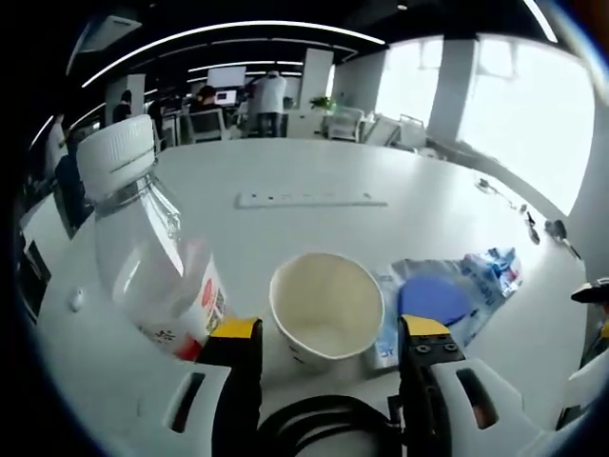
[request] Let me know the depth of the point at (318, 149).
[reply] Depth: 27.8 inches.
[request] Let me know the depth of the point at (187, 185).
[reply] Depth: 15.0 inches.
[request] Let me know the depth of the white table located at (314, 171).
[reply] Depth: 19.7 inches.
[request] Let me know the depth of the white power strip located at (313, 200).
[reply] Depth: 14.7 inches.
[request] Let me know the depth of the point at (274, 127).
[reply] Depth: 93.8 inches.
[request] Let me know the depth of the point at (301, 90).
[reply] Depth: 172.1 inches.
